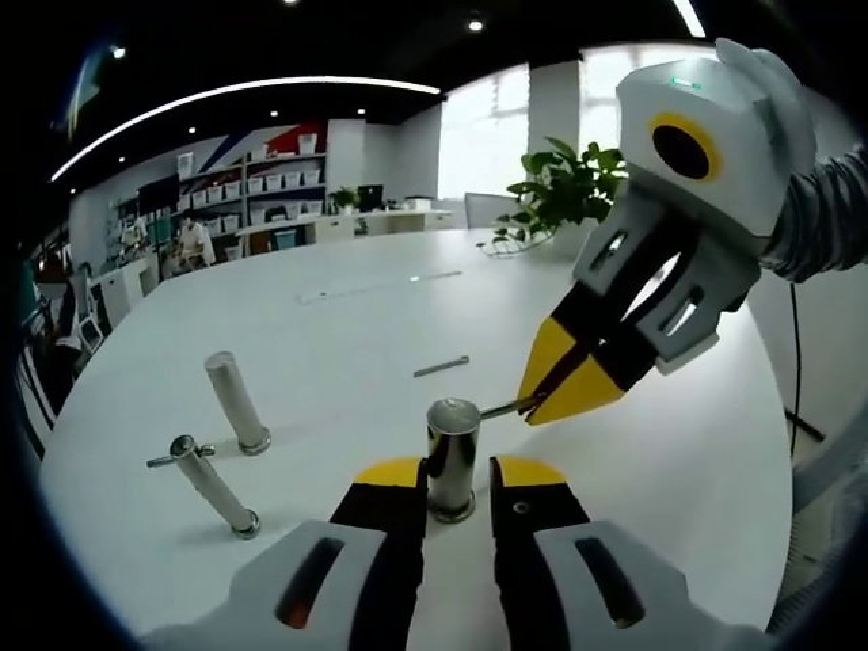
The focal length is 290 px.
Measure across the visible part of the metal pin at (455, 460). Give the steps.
Real span: about 1.8 cm
Edge pixels: (427, 460), (474, 461)
Span in the image = sqrt((474 - 427)^2 + (461 - 460)^2) = 47 px
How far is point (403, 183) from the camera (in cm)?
465.4
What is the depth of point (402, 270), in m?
0.53
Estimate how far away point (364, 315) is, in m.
0.34
